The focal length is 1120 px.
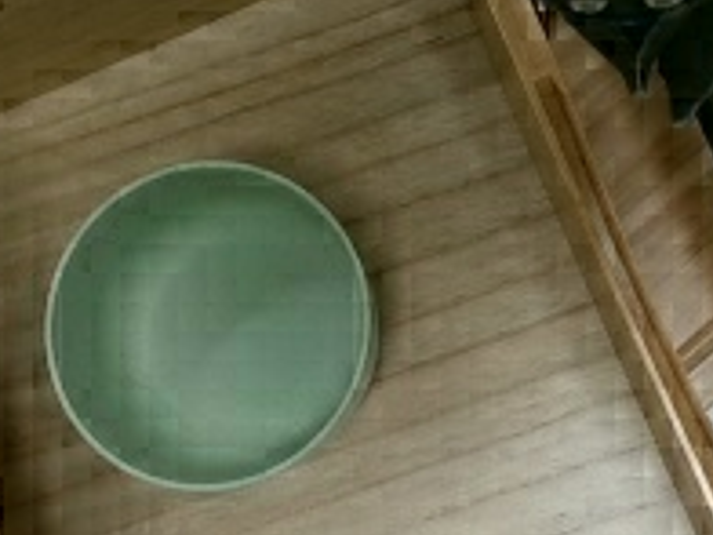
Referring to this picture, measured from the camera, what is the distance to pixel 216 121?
0.45 m

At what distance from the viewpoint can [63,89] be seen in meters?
0.46

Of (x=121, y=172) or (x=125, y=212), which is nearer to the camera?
(x=125, y=212)

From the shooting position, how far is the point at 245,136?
44.3cm

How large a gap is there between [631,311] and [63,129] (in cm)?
24.0

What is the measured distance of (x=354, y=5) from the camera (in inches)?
17.42

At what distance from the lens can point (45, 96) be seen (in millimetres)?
457

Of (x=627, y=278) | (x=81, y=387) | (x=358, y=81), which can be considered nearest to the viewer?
(x=627, y=278)

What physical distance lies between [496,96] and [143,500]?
205 mm

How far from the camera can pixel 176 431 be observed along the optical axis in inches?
16.92

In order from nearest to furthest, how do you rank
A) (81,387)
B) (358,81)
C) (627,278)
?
(627,278)
(81,387)
(358,81)

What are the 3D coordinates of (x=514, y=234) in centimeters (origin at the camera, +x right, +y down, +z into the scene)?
(6.0, -1.3, 42.4)

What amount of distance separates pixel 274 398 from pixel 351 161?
95 mm

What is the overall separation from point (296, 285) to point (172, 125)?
3.20 inches

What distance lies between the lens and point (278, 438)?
1.396 feet

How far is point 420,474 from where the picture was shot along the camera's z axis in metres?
0.42

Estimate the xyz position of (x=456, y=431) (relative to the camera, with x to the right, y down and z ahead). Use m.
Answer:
(0.038, 0.062, 0.421)

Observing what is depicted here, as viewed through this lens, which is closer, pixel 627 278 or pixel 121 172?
pixel 627 278

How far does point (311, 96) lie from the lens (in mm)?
441

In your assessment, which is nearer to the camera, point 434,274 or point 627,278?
point 627,278

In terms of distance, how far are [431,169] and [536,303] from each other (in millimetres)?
66

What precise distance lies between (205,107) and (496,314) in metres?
0.14

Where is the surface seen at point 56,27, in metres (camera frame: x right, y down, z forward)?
(-0.106, -0.085, 0.411)
